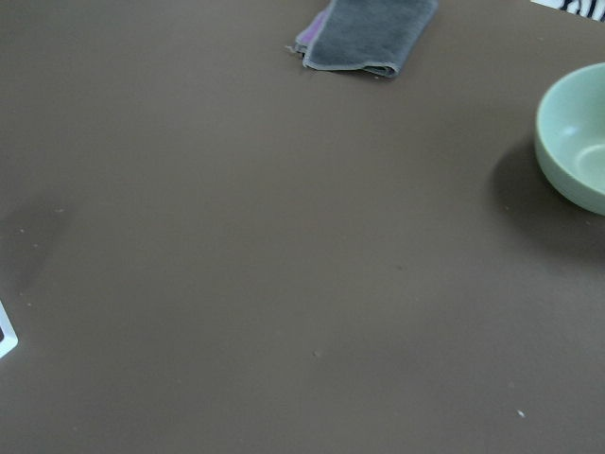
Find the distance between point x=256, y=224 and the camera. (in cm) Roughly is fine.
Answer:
~39 cm
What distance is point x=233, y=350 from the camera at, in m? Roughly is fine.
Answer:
~0.34 m
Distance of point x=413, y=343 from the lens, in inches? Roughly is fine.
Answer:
~13 in
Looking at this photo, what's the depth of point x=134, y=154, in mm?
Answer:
~467 mm
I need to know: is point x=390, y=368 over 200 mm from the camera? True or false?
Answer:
True
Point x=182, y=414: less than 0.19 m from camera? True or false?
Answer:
False
